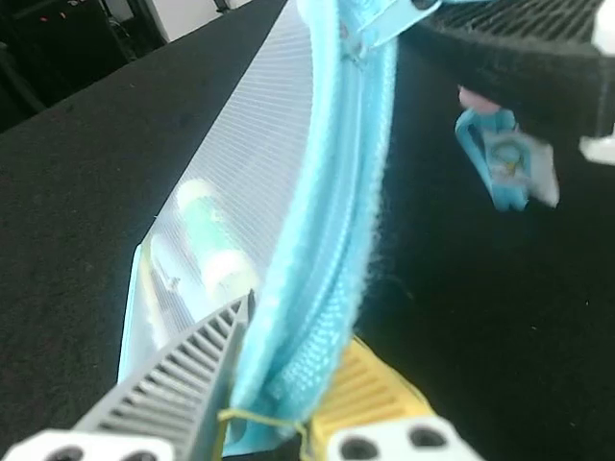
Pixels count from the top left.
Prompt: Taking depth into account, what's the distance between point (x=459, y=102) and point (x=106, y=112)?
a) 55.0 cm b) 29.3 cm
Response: b

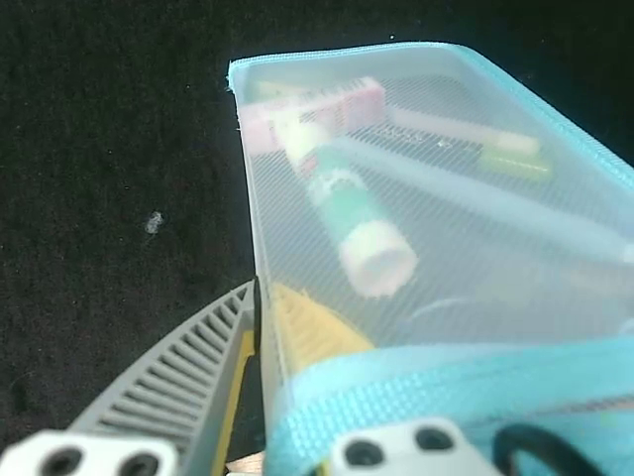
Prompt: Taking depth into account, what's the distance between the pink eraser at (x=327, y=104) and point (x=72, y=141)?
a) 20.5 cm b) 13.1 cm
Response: b

